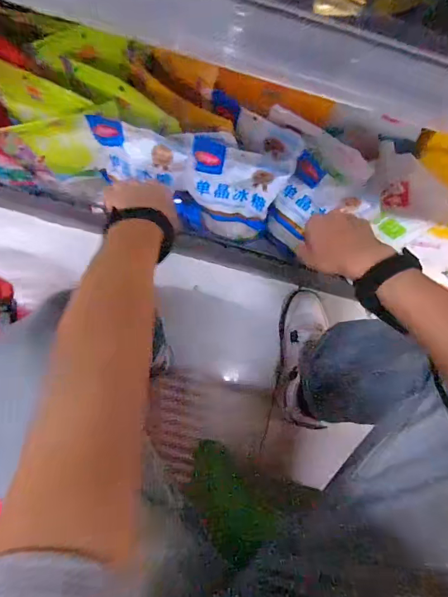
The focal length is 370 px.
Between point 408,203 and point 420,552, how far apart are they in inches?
16.70

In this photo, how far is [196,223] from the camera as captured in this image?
601 millimetres

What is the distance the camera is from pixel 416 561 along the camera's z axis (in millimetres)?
336

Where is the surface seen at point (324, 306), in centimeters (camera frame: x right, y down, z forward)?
(21.5, 1.7, 79.1)

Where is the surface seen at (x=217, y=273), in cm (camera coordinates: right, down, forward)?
(-1.5, -6.0, 87.1)

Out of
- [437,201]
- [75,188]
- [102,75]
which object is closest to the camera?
[102,75]

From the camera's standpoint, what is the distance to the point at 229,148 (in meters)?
0.451

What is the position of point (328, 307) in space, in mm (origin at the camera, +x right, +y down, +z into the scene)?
(223, 20, 790)

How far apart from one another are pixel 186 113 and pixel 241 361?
1.941 ft

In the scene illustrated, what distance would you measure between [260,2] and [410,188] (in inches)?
15.13

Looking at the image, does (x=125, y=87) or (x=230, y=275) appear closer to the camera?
(x=125, y=87)

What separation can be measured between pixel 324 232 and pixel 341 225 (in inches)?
0.90

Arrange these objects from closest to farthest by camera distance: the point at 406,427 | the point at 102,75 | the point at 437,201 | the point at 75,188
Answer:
1. the point at 406,427
2. the point at 102,75
3. the point at 437,201
4. the point at 75,188

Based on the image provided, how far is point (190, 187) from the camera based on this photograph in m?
0.511

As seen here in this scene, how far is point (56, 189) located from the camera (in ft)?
1.911

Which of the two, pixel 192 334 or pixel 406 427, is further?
pixel 192 334

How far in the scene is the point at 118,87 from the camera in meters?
0.429

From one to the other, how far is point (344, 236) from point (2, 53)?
43.3 centimetres

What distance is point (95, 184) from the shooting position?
0.576 meters

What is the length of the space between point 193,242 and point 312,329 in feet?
1.004

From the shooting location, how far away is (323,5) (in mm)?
216

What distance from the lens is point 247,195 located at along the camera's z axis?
1.671 ft
